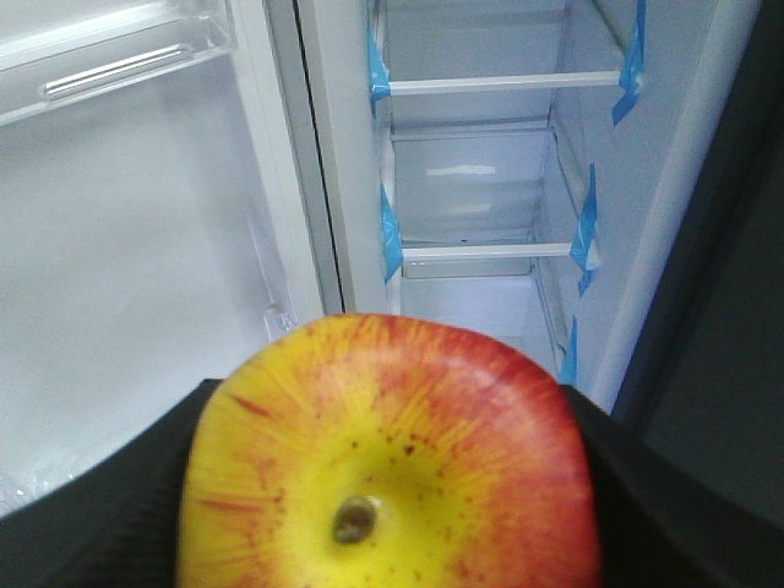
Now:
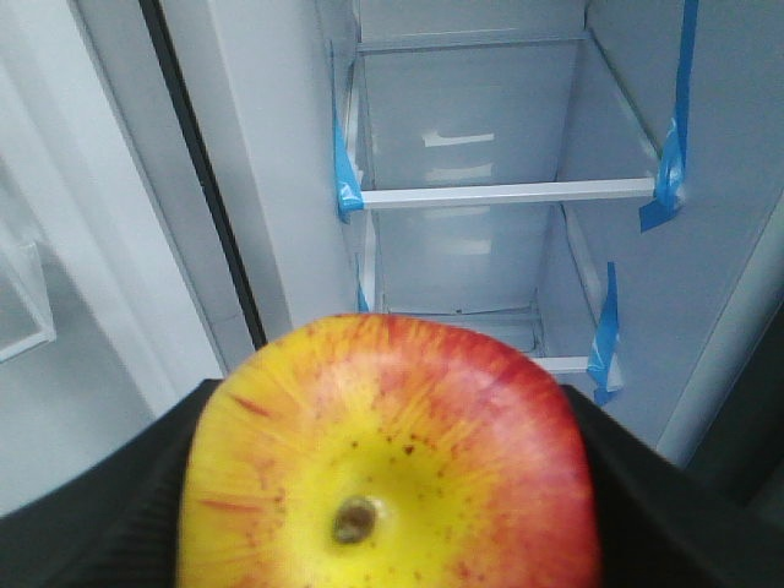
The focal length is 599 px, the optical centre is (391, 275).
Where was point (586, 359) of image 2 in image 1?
[570, 245]
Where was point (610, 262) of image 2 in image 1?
[591, 164]
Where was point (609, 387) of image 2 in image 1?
[588, 266]
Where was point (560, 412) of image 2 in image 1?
on the gripper
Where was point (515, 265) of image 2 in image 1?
[514, 194]
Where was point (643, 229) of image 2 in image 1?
[615, 125]
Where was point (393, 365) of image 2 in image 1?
moved
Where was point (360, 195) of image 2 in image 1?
[388, 84]
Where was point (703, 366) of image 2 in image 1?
[655, 214]
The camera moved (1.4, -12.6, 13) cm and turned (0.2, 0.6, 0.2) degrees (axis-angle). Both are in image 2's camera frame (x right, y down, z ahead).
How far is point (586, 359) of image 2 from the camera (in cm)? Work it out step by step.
Match in image 1: (570, 245)
Lens distortion: small
Without the rotation = (570, 245) rotated by (-0.2, -0.6, -0.2) degrees = (563, 247)
Disparity in y = 247 - 359 = -112 px
Pixels from centre = 247 - 275 = -28 px
Depth = (focal length × move down - pixels from centre × move ahead) / disparity = (599 × (-12.6) - (-28) × 13) / (-112) = (-7547.4 - (-364)) / (-112) = -7183.4 / (-112) = 64.1 cm
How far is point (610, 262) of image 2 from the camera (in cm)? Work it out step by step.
Match in image 1: (591, 164)
Lens distortion: small
Without the rotation = (591, 164) rotated by (-0.2, -0.6, -0.2) degrees = (584, 166)
Disparity in y = 166 - 262 = -96 px
Pixels from centre = 166 - 275 = -109 px
Depth = (focal length × move down - pixels from centre × move ahead) / disparity = (599 × (-12.6) - (-109) × 13) / (-96) = (-7547.4 - (-1417)) / (-96) = -6130.4 / (-96) = 63.9 cm
